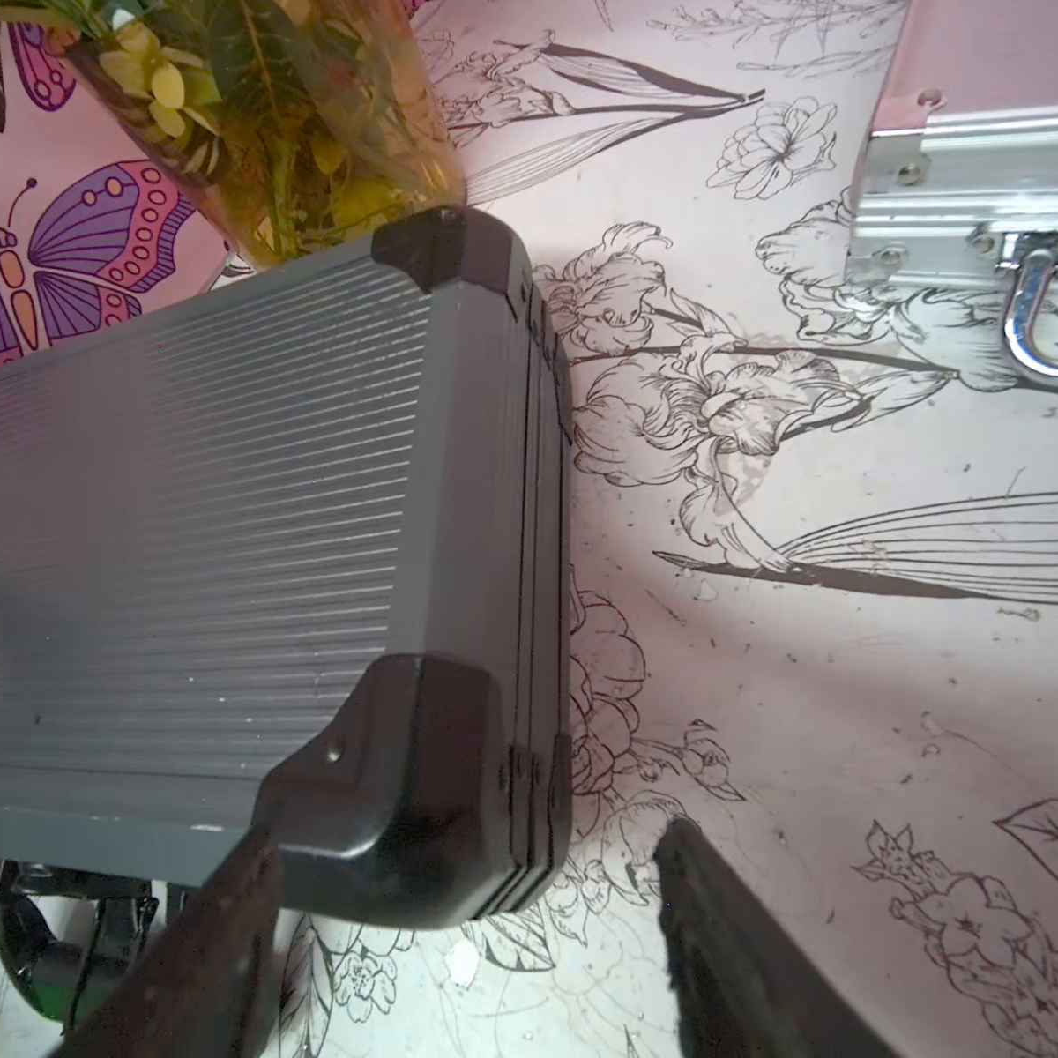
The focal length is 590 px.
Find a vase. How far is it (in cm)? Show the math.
Pixel: (273, 100)
Opposite edges: (148, 154), (422, 64)
Apparent size = √((422 - 148)² + (154 - 64)²) = 288 px
Real size ≈ 14.8 cm
Depth = focal length · real size / apparent size = 590 · 14.8 / 288 = 30.3 cm
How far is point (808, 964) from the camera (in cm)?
6.6
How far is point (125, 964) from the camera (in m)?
0.224
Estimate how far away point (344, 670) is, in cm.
14.4
